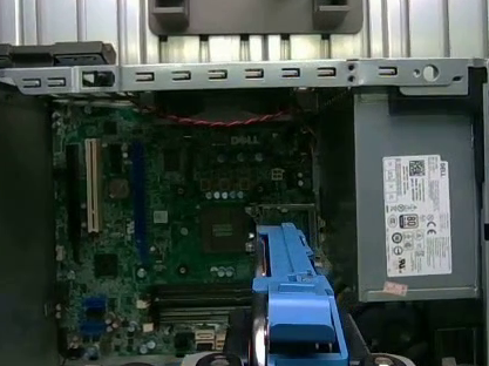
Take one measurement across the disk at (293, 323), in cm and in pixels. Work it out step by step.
Real size ≈ 2.5 cm
Edges: (253, 323), (343, 323)
Size in the image = 343 − 253 = 90 px
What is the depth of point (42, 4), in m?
0.45
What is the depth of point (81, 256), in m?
0.44
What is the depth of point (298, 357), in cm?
11.6
